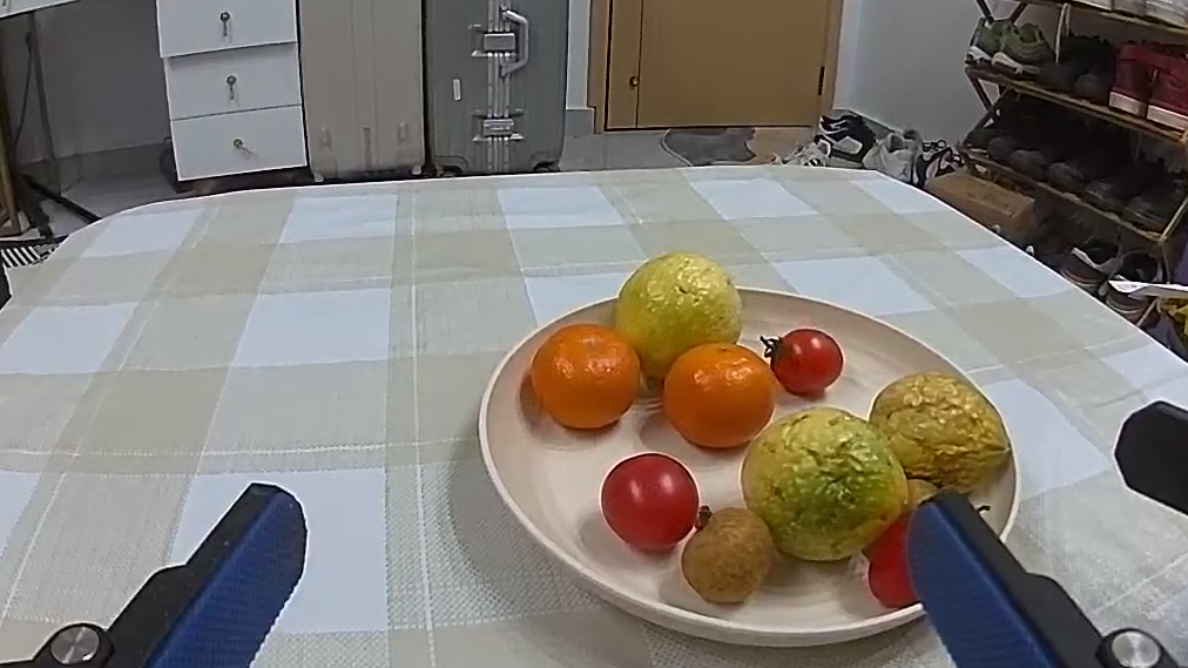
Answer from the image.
How wide does the hand have to open to take the red tomato @ (x=652, y=501)? Tell me briefly.
=> It measures about 1.3 inches.
Which one is closer to the lens, the shoe rack @ (x=1068, y=14) or the cream oval plate @ (x=547, y=470), in this image? Tell me briefly.
=> The cream oval plate.
how far is it the red tomato @ (x=652, y=501) to the cream oval plate @ (x=547, y=470)
Tell me briefly.
=> My estimate is 2.5 inches.
